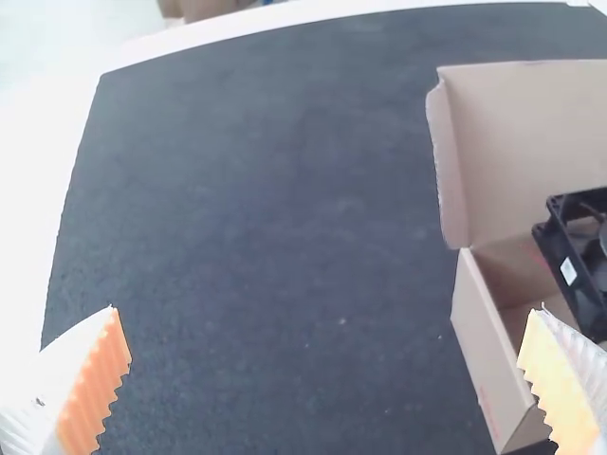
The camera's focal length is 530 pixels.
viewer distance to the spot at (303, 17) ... 0.860 meters
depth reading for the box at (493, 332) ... 0.301 meters
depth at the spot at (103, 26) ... 3.089 meters
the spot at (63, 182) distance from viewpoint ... 0.596 meters
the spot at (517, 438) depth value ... 0.298 meters
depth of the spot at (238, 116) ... 0.642 meters
